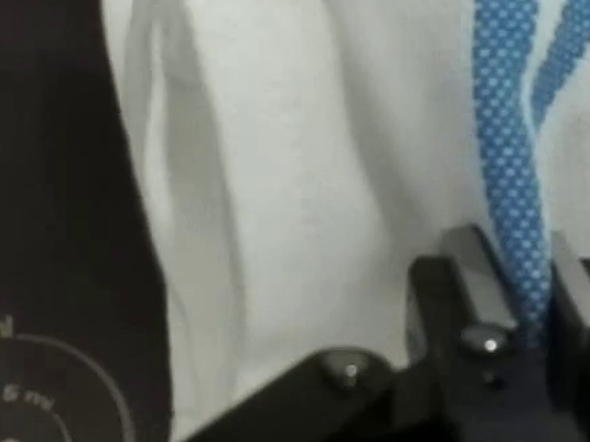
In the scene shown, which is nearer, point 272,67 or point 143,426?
point 272,67

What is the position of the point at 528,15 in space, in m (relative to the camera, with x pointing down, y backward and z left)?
(-0.033, -0.153, -0.037)

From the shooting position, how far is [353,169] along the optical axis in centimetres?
16.8

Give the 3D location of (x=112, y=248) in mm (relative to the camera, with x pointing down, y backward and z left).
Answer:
(6, -217, 40)

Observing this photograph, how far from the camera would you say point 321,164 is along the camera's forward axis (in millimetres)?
168

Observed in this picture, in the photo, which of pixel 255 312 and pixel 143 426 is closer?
pixel 255 312

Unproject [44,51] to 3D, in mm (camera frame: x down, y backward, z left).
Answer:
(-36, -208, 53)

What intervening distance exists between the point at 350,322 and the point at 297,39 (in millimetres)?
51

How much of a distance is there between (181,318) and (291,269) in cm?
2.6

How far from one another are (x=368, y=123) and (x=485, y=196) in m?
0.025

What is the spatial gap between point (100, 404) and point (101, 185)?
4.9cm

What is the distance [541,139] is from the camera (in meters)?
0.167

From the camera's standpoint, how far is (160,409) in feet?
0.732

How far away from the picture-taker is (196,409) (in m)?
0.184

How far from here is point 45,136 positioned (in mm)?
212

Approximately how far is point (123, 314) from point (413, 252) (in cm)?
7.8

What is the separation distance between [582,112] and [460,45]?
1.07 inches

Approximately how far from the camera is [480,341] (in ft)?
0.420

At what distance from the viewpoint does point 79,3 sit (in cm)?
20.6

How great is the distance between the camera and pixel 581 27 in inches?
6.25
